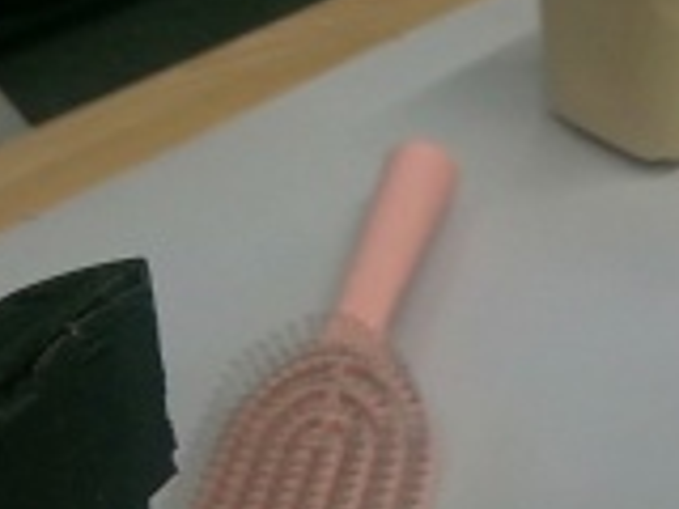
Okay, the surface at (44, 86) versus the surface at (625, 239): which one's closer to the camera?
the surface at (625, 239)

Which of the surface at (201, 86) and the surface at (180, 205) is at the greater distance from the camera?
the surface at (201, 86)

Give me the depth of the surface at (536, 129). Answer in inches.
16.4 in

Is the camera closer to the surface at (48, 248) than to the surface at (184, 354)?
no

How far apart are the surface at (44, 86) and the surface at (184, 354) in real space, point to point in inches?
60.2 in

